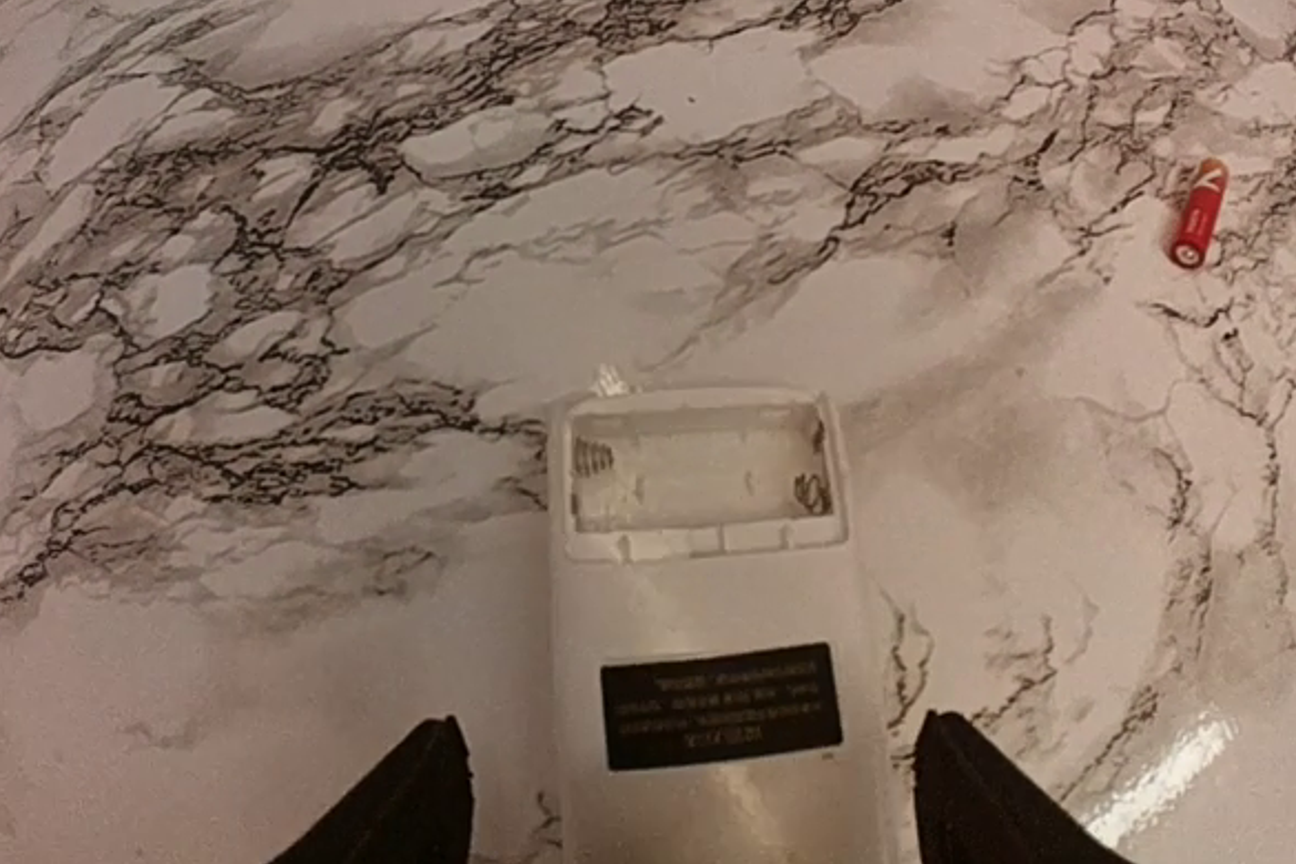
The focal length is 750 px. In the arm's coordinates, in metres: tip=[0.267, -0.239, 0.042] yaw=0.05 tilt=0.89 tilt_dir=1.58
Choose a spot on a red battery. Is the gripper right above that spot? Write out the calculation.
Red battery: at (1206, 200)
Spot straight below the gripper: (688, 755)
Offset right in the picture ≈ 0.147 m
Offset up in the picture ≈ 0.124 m
Picture right, in the arm's axes = (cos(yaw), sin(yaw)) = (cos(0.05), sin(0.05)) = (0.999, 0.050)
Picture up, in the arm's axes = (-sin(yaw), cos(yaw)) = (-0.050, 0.999)
Move = offset right · picture right + offset up · picture up = 0.147 · (0.999, 0.050) + 0.124 · (-0.050, 0.999) = (0.141, 0.131) m
Target = tip + move = (0.267, -0.239) + (0.141, 0.131) = (0.408, -0.108) m
Length of the move = √(0.141² + 0.131²) = 0.192 m
Lined up (within 0.02 m)? 0.192 ≥ 0.02, so no
